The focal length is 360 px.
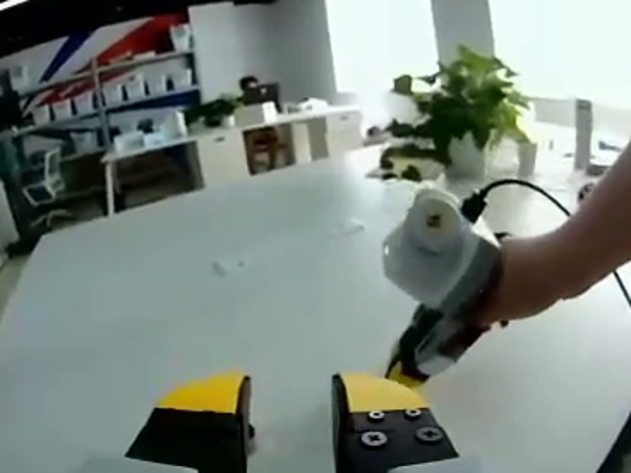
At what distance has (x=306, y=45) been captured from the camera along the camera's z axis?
15.710ft

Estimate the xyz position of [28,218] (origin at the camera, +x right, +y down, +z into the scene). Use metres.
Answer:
(-3.483, -0.165, 3.406)

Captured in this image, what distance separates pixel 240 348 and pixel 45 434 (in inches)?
10.45

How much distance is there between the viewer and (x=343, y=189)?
965mm

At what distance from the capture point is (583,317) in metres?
0.37

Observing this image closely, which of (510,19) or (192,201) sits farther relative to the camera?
(510,19)

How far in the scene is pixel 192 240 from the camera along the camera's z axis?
0.75m

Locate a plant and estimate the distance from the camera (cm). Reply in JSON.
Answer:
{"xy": [462, 108], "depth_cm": 85.8}

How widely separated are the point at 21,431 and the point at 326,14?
495.6cm

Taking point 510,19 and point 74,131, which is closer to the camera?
point 510,19

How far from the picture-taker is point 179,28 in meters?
4.65

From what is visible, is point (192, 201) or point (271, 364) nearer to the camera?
point (271, 364)

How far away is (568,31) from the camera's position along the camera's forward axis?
5.444 ft

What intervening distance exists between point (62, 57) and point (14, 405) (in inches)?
232.55

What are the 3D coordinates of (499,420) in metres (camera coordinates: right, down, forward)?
(0.173, 0.171, 0.274)

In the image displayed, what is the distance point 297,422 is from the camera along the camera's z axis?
31.2 cm

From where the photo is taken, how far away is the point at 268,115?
10.478 ft

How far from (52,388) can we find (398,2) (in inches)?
151.75
